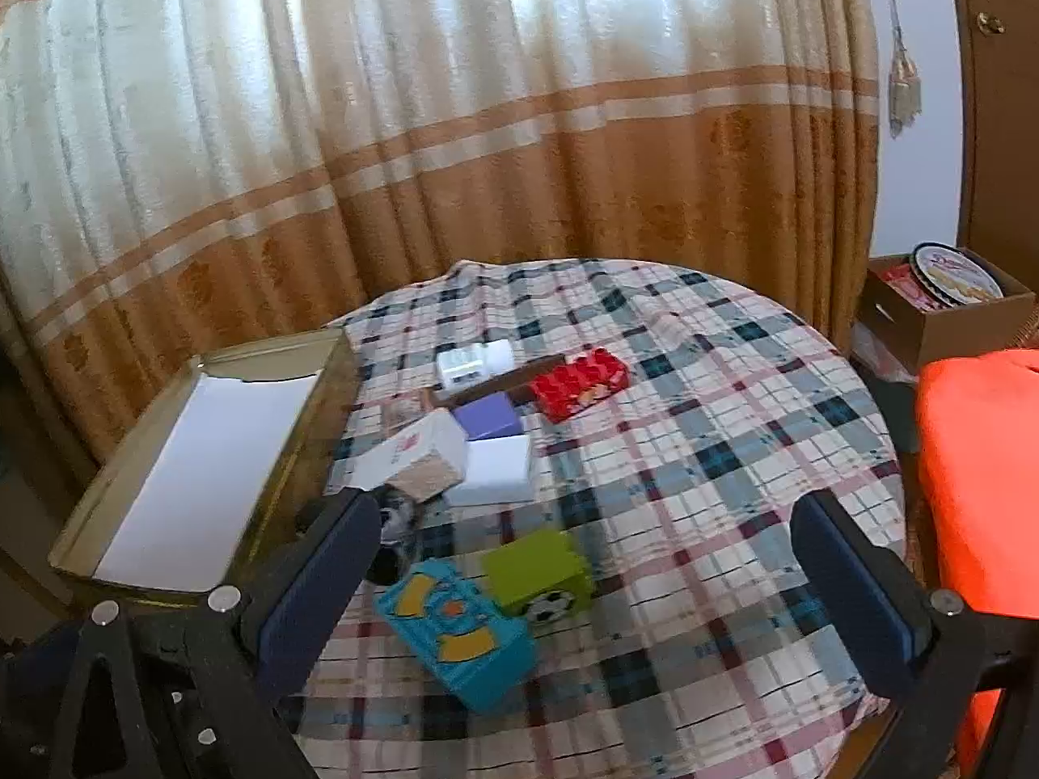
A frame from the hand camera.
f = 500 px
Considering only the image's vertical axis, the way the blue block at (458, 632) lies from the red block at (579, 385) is down.
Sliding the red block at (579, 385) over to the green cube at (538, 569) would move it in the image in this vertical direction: down.
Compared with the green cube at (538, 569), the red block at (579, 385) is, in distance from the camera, farther.
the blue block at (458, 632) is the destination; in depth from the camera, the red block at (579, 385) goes closer
